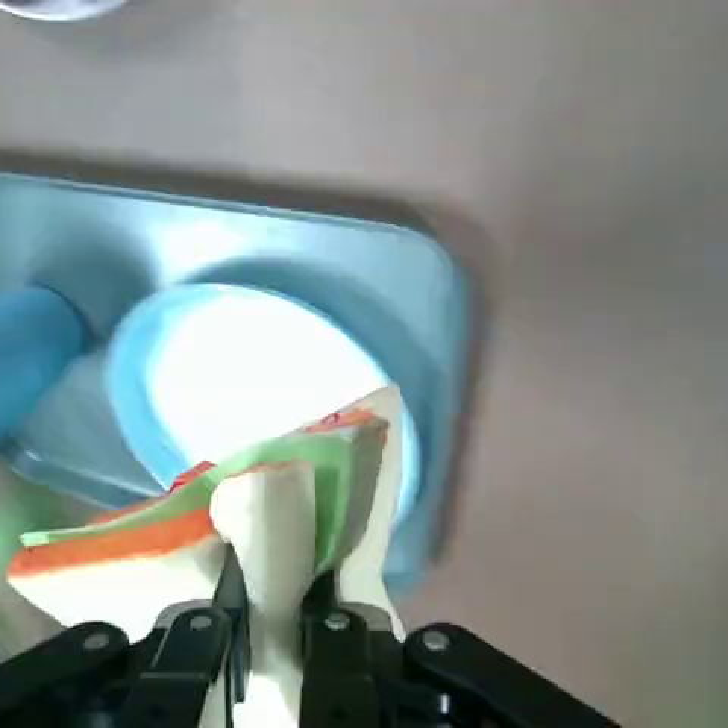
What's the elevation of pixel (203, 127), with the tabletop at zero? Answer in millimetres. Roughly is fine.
About 0mm.
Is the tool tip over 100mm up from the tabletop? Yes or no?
Yes.
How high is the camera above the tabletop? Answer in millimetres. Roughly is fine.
About 248mm.
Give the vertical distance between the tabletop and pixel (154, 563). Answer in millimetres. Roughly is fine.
About 177mm.
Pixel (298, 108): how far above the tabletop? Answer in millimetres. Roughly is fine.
About 0mm.
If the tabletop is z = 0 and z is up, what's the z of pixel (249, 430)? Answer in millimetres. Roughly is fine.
About 16mm.
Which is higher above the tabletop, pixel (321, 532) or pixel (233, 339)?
Pixel (321, 532).
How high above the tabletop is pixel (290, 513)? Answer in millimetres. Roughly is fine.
About 167mm.
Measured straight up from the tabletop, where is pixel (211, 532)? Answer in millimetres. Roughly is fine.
About 170mm.
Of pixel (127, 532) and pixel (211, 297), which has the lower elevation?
Pixel (211, 297).
